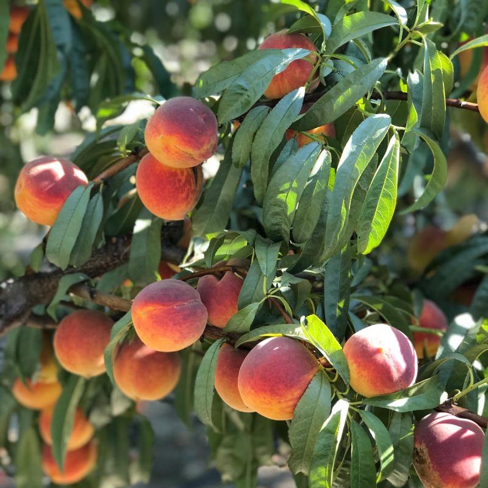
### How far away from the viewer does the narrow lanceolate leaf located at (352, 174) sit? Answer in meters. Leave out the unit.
0.888

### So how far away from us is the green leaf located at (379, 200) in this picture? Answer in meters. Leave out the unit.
0.905

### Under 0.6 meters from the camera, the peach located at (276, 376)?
no

